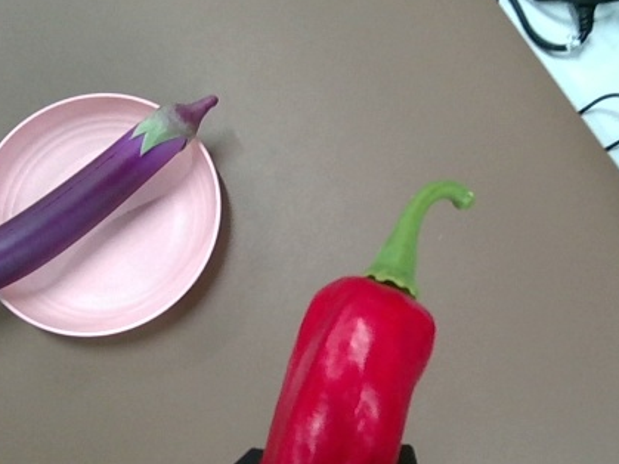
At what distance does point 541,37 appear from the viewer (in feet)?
1.70

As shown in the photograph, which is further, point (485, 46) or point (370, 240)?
point (485, 46)

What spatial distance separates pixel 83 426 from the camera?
0.45m

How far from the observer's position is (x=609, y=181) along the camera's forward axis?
46.7 centimetres

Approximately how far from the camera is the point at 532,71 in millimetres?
496

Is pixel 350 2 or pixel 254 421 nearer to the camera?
pixel 254 421

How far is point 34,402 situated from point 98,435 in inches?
2.27

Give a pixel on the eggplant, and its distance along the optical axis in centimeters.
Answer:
[62,217], 43.6 centimeters

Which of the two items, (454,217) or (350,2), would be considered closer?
(454,217)

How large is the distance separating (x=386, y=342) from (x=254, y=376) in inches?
13.28

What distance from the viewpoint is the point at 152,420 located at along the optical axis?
450 millimetres

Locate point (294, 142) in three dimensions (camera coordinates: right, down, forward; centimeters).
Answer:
(-1.1, -7.5, 49.6)

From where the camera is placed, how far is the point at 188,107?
1.494ft

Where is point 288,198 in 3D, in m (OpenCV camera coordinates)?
(-0.016, -0.027, 0.485)

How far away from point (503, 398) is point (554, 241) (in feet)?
0.45

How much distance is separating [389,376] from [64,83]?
486mm

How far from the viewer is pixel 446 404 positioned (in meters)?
0.43

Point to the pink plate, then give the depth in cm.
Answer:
[175,254], 47.3 cm

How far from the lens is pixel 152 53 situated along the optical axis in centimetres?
52.7
